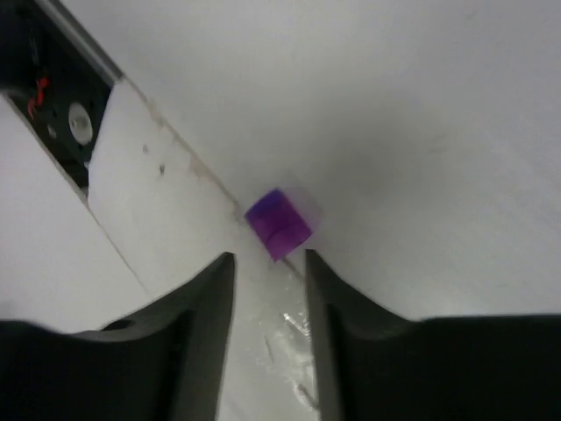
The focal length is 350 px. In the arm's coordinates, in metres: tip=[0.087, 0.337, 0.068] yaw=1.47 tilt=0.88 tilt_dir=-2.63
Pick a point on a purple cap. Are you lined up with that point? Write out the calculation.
Purple cap: at (273, 218)
Spot straight below the gripper: (309, 240)
Error right in the image ≈ -0.018 m
Error up in the image ≈ 0.010 m
Image right, in the arm's axes = (cos(yaw), sin(yaw)) = (cos(1.47), sin(1.47)) = (0.101, 0.995)
Image up, in the arm's axes = (-sin(yaw), cos(yaw)) = (-0.995, 0.101)
Move = error right × image right + error up × image up = -0.018 × (0.101, 0.995) + 0.010 × (-0.995, 0.101) = (-0.012, -0.017) m
Target = tip + move = (0.087, 0.337) + (-0.012, -0.017) = (0.075, 0.320) m
Distance to move = √((-0.012)² + (-0.017)²) = 0.021 m
Lined up (within 0.02 m)? 0.021 ≥ 0.02, so no
